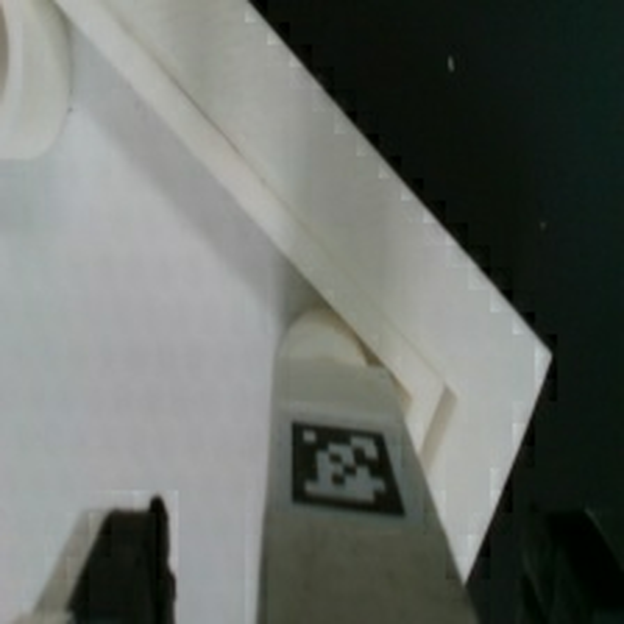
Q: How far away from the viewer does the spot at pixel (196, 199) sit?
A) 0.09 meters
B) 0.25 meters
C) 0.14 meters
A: C
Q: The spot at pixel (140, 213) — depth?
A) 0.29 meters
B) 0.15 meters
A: B
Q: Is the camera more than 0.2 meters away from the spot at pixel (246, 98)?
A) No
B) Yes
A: A
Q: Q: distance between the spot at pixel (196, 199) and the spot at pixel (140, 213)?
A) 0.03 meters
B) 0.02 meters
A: B
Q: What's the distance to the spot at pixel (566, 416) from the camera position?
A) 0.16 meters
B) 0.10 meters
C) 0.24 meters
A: A
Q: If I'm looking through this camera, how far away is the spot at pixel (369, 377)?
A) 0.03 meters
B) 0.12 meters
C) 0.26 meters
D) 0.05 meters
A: B
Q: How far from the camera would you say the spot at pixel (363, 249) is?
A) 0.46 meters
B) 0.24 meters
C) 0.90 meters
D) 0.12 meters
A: D
